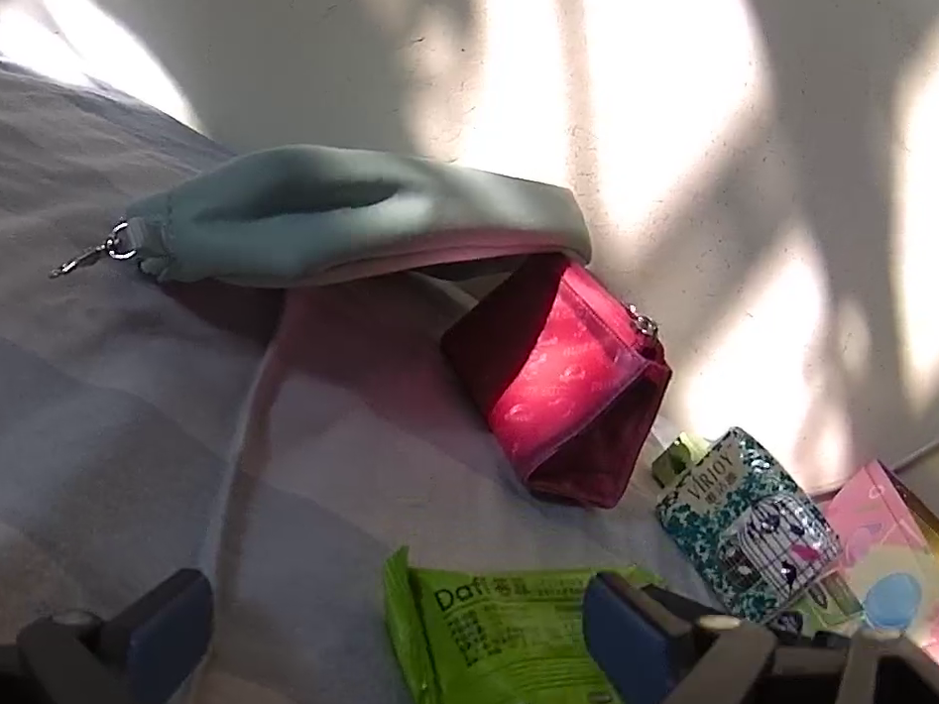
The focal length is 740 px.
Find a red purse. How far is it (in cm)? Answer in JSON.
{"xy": [565, 371], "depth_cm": 28.0}
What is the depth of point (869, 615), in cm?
35.5
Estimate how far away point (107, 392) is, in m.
0.19
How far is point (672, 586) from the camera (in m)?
0.28
